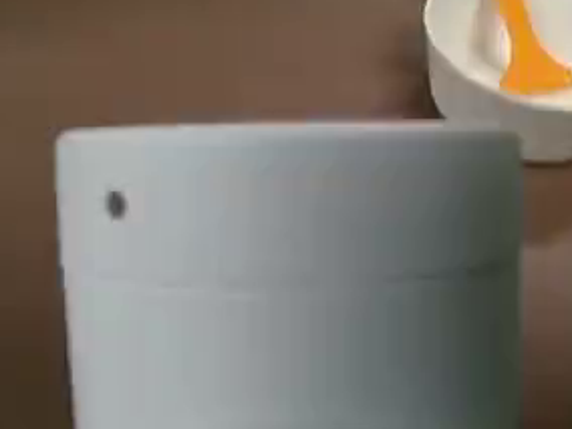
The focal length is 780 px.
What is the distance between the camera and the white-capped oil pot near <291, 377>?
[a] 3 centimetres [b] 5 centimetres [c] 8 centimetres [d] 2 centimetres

c

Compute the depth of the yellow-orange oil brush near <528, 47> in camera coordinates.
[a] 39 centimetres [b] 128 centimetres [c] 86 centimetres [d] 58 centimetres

a

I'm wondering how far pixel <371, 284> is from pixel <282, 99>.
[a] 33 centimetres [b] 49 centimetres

a

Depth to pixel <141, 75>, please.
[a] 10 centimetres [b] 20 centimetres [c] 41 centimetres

c

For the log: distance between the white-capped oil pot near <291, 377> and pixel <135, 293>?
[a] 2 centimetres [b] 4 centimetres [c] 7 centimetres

a

